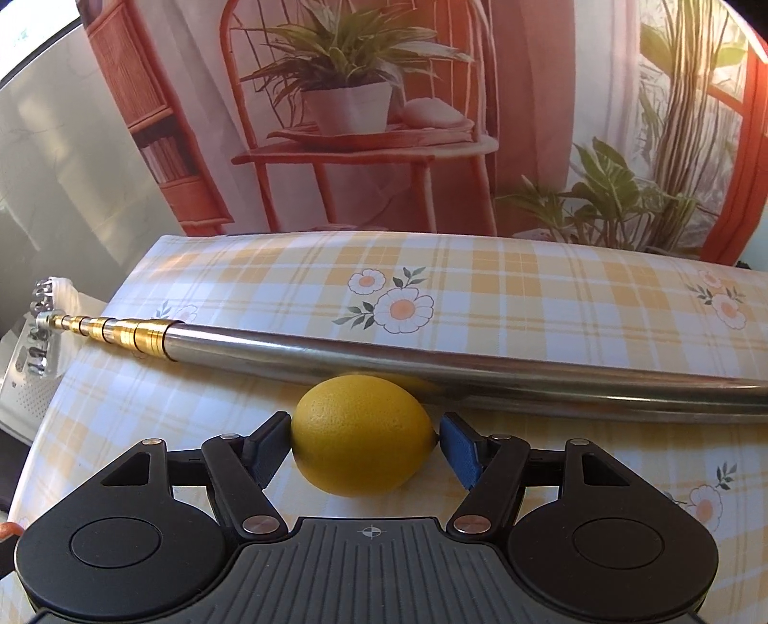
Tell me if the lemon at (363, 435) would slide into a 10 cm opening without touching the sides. Yep.
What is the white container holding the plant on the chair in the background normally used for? It is normally used for holding soil and growing a plant.
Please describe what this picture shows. A black two-fingered gripper is positioned around a yellow, lemon-like object on a checked, floral-patterned surface, with a long metal tube behind it and a scene of a potted plant on a chair in the background.
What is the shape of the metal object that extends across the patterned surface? A long, thin cylinder, narrower at its left end.
